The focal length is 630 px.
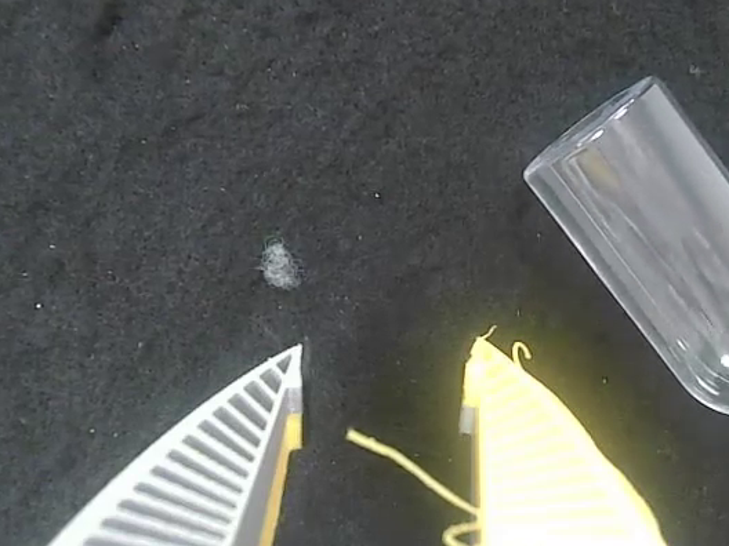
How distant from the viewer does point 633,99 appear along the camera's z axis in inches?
5.94

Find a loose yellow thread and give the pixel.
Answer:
(419, 474)

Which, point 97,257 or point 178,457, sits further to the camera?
point 97,257

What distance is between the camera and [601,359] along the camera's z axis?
0.185m

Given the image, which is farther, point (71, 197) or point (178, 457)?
point (71, 197)

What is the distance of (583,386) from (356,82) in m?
0.110

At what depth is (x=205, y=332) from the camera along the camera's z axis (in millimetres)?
164

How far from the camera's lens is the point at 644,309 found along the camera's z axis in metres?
0.177

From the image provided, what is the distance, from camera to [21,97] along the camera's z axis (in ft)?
0.529

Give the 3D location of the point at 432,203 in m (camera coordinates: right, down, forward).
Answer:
(0.019, -0.020, 0.179)

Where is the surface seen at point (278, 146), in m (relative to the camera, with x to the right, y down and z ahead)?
(-0.023, -0.034, 0.172)

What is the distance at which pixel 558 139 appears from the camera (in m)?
0.181

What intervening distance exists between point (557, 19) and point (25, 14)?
14.8cm

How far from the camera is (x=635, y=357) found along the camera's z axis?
0.614ft

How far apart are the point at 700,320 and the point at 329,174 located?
0.359 feet

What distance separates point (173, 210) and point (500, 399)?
0.099 metres

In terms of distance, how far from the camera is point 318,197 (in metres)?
0.172
